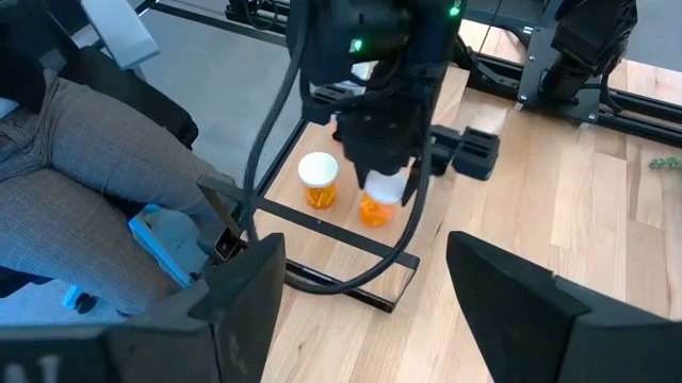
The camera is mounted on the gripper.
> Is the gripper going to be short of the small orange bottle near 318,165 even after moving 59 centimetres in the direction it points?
Nope.
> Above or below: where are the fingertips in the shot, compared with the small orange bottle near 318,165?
Below.
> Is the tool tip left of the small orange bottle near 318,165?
Nope.
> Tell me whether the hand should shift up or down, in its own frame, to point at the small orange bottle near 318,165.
Down.
